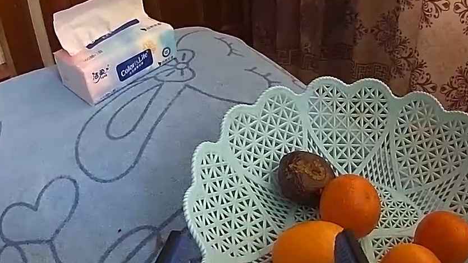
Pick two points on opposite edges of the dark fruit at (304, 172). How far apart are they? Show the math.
True span ≈ 3.6 cm
Opposite edges: (288, 198), (316, 154)
Span in pixels = √((316 − 288)² + (198 − 154)²) = 52 px
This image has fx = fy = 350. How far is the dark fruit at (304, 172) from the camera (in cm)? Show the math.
Distance = focal length × true span / span in pixels = 350 × 3.6 / 52 = 24.2 cm
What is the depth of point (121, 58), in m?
0.340
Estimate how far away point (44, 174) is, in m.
0.252
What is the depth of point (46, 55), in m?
1.093
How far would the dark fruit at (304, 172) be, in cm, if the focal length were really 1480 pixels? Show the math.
Distance = focal length × true span / span in pixels = 1480 × 3.6 / 52 = 102.5 cm
